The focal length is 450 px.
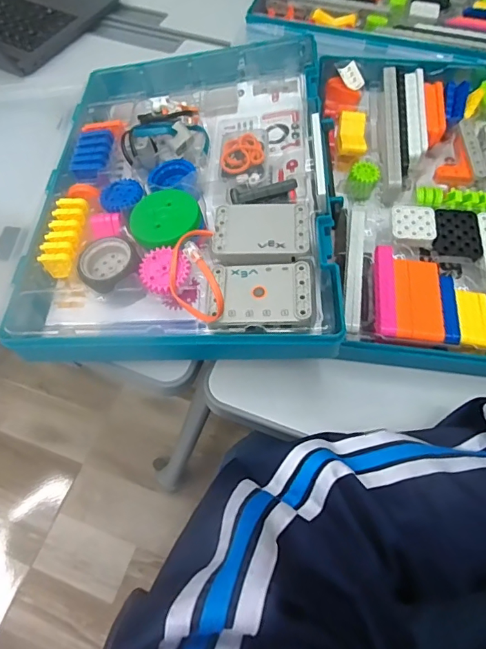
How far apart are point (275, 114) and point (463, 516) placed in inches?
15.72

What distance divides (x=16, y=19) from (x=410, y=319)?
2.244 ft

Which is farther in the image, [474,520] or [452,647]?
[452,647]

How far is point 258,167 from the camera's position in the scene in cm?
40.8

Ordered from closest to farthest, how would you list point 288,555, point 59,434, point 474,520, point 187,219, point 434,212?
1. point 288,555
2. point 474,520
3. point 187,219
4. point 434,212
5. point 59,434

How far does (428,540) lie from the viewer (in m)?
0.272

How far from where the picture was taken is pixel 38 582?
82.3cm

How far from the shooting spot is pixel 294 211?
365mm

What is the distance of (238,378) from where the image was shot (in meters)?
0.384

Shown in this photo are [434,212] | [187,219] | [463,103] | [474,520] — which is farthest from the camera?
[463,103]

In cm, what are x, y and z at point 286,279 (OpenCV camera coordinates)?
(3.2, -3.4, 33.8)

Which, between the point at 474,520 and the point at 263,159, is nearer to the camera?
the point at 474,520

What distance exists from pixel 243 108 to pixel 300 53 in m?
0.081

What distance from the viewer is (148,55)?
1.980ft

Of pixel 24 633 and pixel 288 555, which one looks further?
pixel 24 633

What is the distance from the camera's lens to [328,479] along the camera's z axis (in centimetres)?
26.6

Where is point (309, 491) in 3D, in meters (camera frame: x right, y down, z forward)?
(0.039, 0.097, 0.272)

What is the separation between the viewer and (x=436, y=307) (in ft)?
1.230

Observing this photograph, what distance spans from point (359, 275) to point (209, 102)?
0.260 meters

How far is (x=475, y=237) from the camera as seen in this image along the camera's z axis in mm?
406

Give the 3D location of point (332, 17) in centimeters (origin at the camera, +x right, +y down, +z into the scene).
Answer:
(12.2, -42.1, 61.2)

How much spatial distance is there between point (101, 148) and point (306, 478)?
14.05 inches

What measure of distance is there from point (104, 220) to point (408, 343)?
0.273 metres
